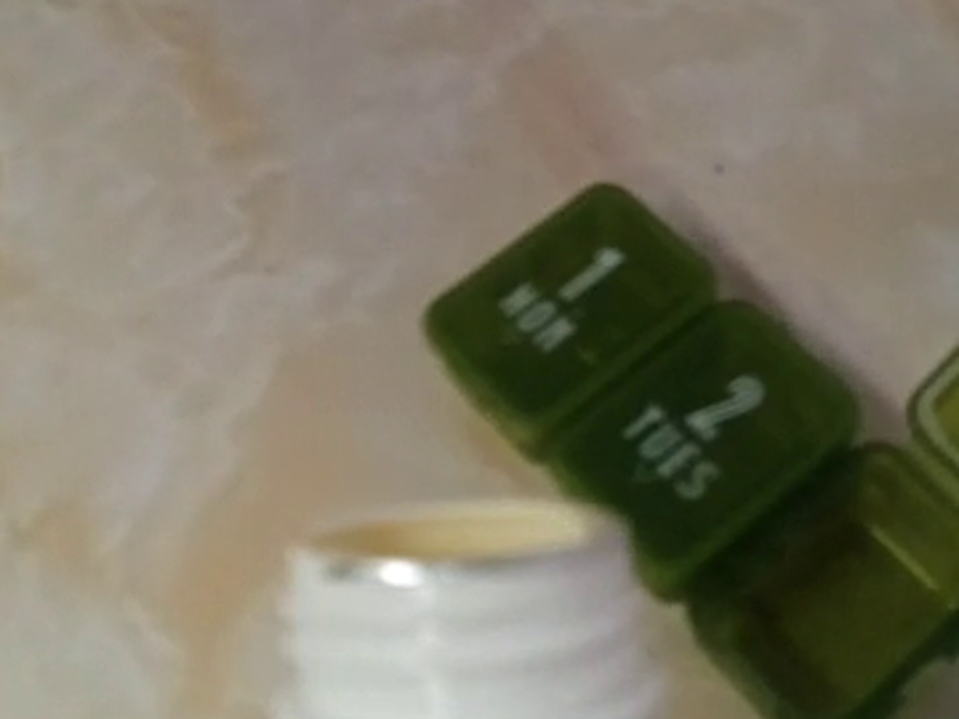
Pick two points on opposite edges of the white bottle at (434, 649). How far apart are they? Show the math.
Real size ≈ 2.3 cm
Edges: (283, 649), (648, 649)
Apparent size = 648 - 283 = 365 px
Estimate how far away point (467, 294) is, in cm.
20.7
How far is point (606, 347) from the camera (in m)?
0.198
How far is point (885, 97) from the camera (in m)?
0.252
